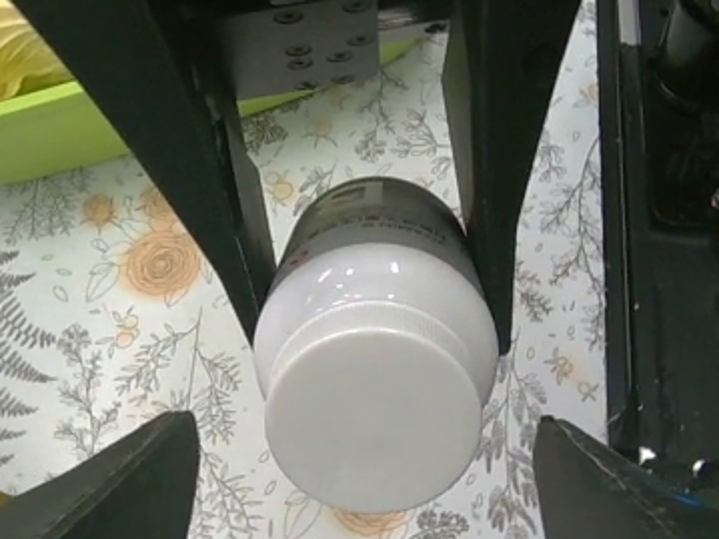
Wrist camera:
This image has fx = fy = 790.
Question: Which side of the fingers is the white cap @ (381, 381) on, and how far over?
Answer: 0.003 metres to the right

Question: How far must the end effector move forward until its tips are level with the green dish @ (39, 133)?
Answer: around 0.255 metres

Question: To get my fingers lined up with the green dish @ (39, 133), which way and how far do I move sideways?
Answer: 0.172 metres to the left

